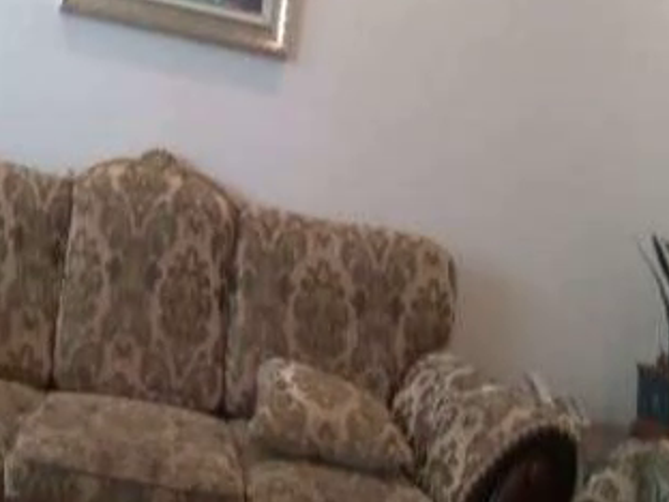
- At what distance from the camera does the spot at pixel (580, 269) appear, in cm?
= 290
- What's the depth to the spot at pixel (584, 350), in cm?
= 291
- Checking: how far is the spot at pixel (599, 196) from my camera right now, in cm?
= 292
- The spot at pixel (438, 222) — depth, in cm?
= 277
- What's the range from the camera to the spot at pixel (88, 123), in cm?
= 246
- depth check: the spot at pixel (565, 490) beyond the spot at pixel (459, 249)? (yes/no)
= No.
